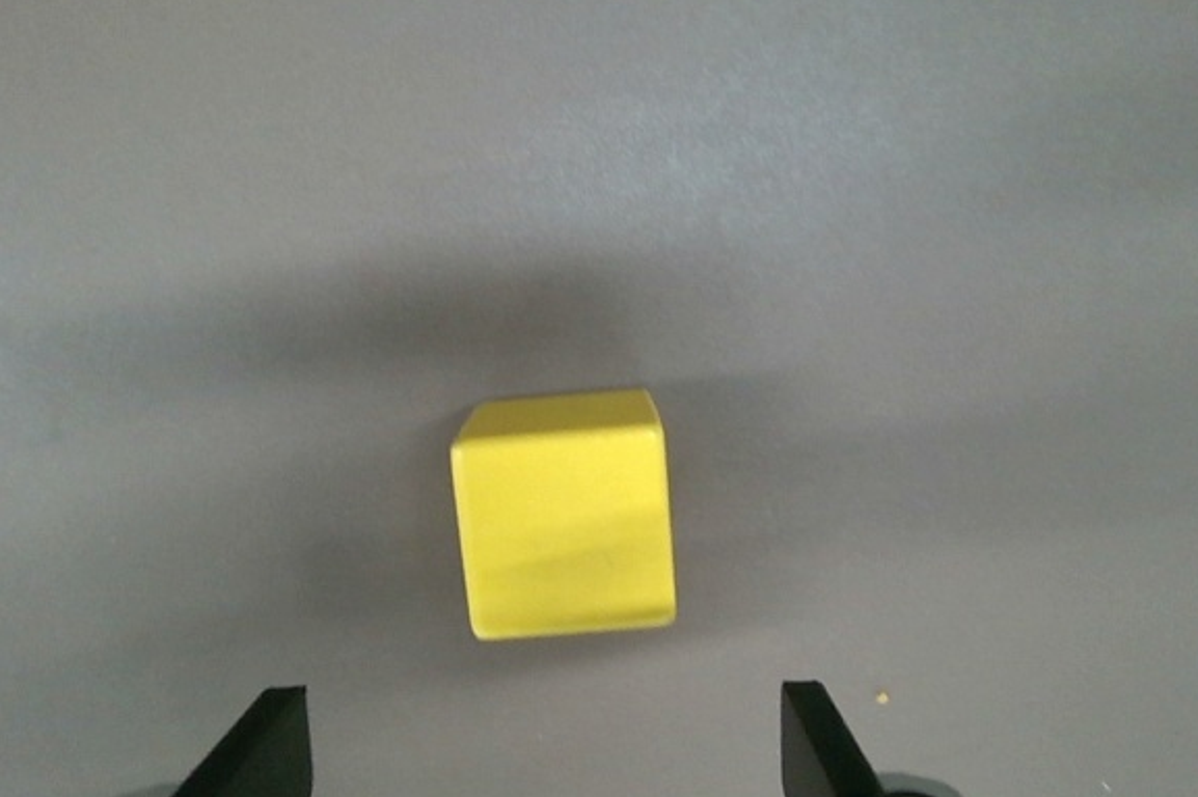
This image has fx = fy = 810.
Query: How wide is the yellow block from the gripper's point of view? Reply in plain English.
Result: 4.8 cm, roughly.
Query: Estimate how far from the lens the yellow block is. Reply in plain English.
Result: I'd say 18.5 cm.
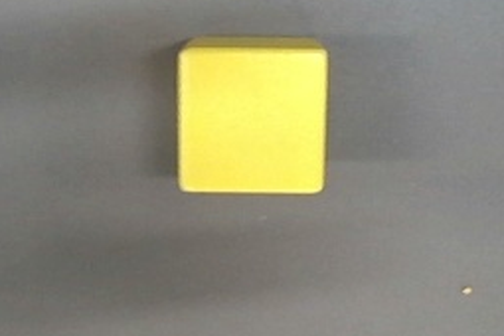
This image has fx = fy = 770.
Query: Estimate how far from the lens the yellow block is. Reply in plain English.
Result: I'd say 25.6 cm.
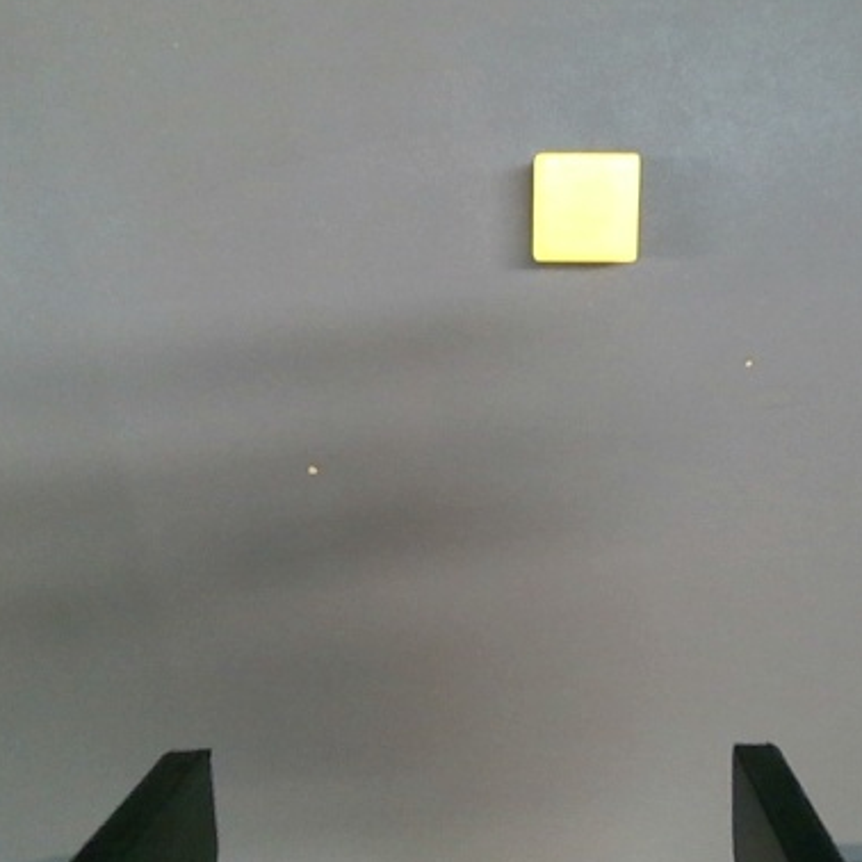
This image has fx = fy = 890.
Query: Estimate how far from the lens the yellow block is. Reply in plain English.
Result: I'd say 40.8 cm.
